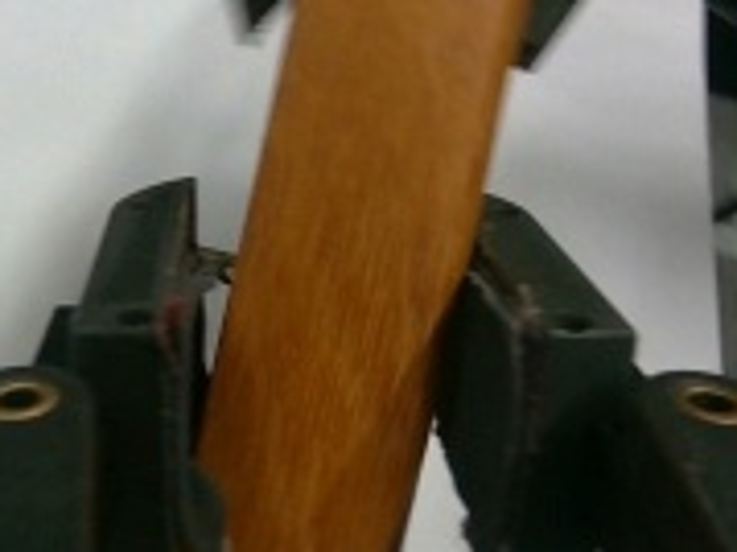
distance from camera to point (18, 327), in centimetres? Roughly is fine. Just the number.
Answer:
26
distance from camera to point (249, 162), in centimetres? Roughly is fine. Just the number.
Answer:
34
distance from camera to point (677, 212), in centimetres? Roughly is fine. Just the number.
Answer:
37
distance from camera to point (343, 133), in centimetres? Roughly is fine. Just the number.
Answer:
9
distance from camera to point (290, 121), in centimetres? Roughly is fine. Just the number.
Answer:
9
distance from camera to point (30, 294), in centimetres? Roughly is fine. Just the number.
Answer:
27
